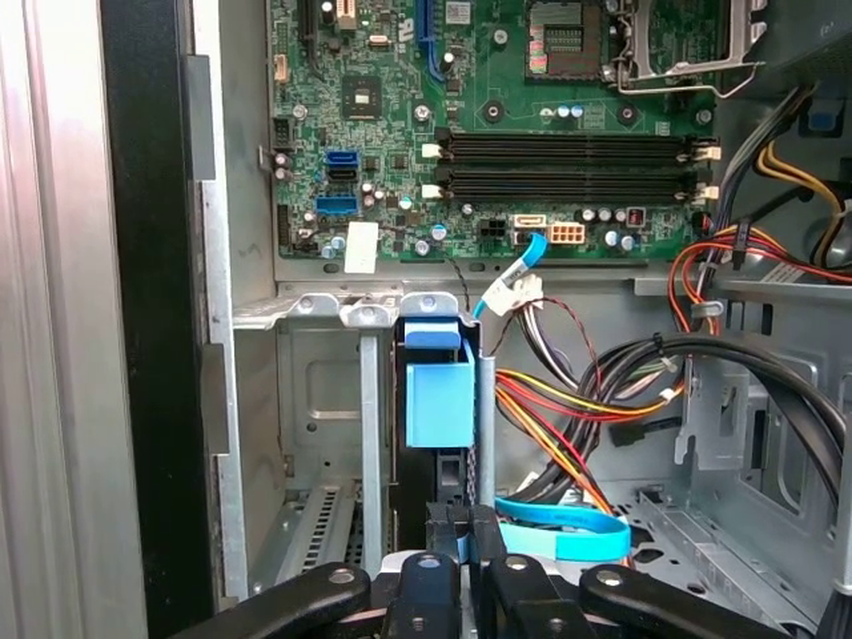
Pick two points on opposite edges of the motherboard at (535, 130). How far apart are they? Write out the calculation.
True span ≈ 24.0 cm
Opposite edges: (274, 130), (711, 130)
Apparent span = 711 - 274 = 437 px
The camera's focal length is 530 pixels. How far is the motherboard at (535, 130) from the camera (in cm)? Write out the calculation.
Depth = focal length × true span / apparent span = 530 × 24.0 / 437 = 29.1 cm
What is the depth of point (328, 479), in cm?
31.9
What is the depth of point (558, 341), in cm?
31.5
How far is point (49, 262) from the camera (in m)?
0.30
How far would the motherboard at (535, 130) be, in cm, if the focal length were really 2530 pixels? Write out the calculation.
Depth = focal length × true span / apparent span = 2530 × 24.0 / 437 = 138.9 cm
